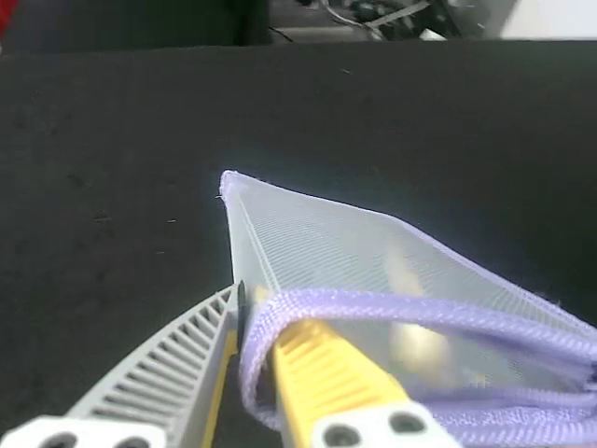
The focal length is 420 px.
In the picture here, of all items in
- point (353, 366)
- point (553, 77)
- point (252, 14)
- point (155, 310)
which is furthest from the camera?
point (252, 14)

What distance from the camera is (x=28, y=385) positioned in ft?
0.813

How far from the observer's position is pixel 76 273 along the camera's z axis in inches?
11.02

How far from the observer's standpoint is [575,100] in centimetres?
36.3

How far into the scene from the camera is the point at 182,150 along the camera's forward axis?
327mm

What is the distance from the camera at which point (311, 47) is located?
0.381 m

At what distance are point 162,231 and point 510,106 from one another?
0.980 ft

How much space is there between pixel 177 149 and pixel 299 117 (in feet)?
0.332

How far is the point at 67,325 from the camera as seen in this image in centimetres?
26.4

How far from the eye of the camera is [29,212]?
0.298 meters

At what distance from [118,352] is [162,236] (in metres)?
0.079

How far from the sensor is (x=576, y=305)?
0.924 ft

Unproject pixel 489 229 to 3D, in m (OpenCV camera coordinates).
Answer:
(0.145, 0.008, 0.305)

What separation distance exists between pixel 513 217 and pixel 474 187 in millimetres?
35

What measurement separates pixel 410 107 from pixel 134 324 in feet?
0.881

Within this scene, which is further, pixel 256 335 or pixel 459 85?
pixel 459 85

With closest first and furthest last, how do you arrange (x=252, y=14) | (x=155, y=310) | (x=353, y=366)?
(x=353, y=366)
(x=155, y=310)
(x=252, y=14)

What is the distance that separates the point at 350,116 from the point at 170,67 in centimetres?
15.9

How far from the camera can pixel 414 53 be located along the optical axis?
382 millimetres

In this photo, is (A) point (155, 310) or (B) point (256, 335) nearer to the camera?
(B) point (256, 335)

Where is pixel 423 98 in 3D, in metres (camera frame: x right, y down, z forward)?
(0.114, -0.101, 0.358)

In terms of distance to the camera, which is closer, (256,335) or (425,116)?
(256,335)

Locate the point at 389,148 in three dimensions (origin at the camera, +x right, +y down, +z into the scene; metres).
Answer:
(0.080, -0.054, 0.334)
